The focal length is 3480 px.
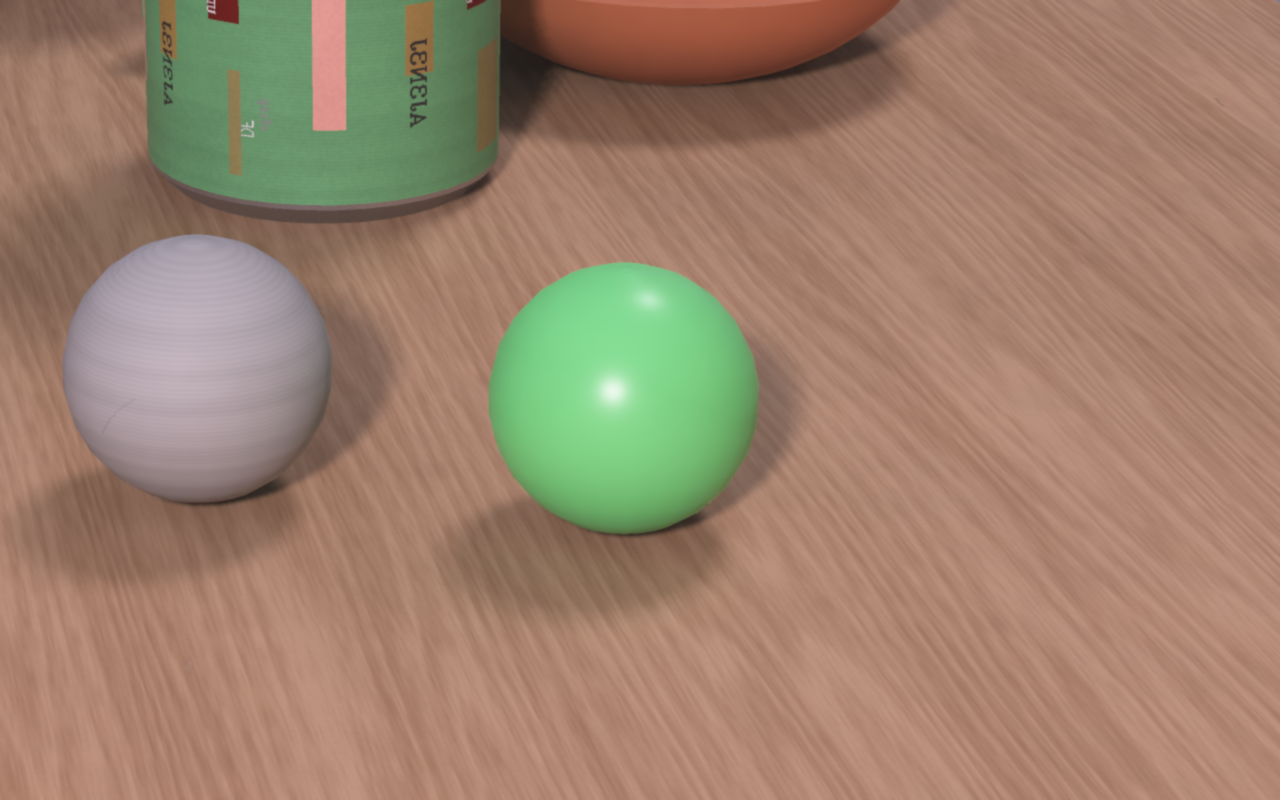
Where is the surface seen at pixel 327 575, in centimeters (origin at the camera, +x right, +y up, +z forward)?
(-4.5, -2.5, 50.0)

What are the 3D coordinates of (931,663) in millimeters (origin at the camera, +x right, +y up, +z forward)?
(40, -36, 479)

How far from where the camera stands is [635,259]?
2.042 ft

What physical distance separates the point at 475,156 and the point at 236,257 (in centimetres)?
14.1

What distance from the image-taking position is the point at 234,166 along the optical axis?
62.9 centimetres

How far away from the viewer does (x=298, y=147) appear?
0.625m

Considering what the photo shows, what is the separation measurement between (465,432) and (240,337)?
0.059 metres

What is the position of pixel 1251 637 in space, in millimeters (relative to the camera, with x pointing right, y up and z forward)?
(86, -33, 490)

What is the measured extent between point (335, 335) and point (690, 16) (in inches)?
5.17

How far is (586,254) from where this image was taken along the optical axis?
2.047 ft

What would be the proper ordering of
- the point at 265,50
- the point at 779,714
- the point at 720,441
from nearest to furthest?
the point at 779,714, the point at 720,441, the point at 265,50

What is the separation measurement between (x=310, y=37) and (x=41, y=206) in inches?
2.49

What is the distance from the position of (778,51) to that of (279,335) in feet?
0.717

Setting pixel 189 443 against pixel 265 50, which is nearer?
pixel 189 443

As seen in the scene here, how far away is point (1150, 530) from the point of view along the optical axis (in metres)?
0.522

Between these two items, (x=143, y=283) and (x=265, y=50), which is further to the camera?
(x=265, y=50)

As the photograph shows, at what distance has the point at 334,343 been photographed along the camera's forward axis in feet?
1.908

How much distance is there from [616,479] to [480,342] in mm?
94

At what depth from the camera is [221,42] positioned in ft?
2.039

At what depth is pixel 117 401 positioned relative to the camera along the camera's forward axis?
50.1cm

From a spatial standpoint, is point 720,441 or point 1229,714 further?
point 720,441

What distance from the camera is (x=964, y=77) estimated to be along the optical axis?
28.64 inches

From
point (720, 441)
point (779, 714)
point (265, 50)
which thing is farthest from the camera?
point (265, 50)
